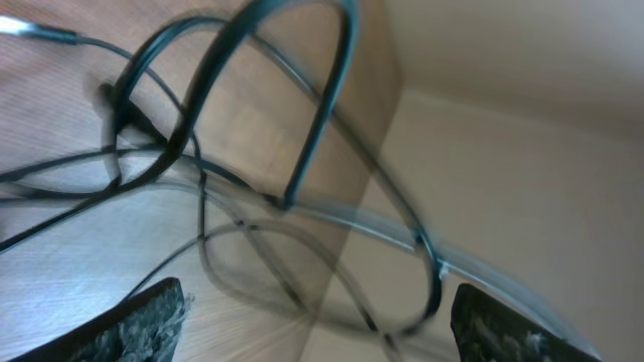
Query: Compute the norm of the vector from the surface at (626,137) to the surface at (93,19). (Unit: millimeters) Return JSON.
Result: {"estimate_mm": 932}
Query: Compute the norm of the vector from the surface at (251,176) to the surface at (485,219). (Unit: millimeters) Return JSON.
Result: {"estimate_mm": 588}
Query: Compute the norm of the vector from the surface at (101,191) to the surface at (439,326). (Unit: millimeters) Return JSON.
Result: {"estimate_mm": 720}
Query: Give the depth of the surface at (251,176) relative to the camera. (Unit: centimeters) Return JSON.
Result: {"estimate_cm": 38.0}
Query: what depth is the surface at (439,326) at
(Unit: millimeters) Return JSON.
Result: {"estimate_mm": 724}
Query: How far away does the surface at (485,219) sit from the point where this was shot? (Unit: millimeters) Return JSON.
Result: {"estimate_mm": 741}
